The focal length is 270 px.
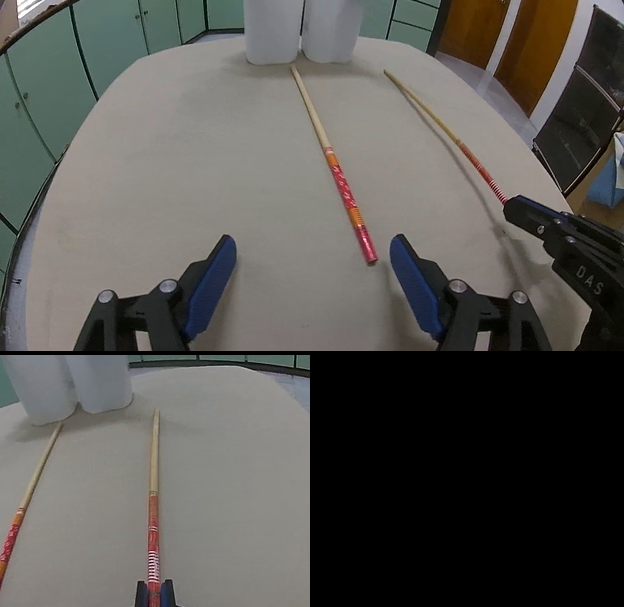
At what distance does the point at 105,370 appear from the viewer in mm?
293

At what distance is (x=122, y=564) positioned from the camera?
0.523ft

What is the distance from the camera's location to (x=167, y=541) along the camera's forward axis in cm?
16.8

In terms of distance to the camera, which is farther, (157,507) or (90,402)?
(90,402)

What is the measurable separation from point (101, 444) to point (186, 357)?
1.985 meters

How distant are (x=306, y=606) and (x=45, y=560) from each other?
16.5 cm

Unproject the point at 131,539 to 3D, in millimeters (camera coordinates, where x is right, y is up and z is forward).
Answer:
(-15, -37, 174)

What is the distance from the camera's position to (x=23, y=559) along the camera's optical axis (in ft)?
0.570

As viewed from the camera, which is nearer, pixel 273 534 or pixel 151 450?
pixel 273 534

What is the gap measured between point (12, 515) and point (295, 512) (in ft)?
0.732

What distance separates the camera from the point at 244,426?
259mm

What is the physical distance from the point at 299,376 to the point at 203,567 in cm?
204.4

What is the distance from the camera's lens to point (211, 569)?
5.84 inches

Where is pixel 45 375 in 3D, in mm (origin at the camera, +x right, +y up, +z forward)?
(-127, 129, 290)

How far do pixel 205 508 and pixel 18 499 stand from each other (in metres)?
0.165

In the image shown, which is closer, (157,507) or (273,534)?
(273,534)

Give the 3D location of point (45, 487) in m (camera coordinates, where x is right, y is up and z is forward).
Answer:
(-0.097, -0.004, 0.232)

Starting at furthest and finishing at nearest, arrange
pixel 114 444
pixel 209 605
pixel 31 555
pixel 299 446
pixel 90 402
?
pixel 90 402 → pixel 114 444 → pixel 299 446 → pixel 31 555 → pixel 209 605

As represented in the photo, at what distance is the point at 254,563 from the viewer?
0.478ft

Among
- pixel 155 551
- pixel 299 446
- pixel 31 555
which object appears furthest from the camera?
pixel 299 446

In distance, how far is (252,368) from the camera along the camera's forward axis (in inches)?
72.53

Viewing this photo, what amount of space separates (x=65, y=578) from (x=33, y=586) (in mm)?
23

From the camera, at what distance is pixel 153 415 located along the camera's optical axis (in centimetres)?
30.0
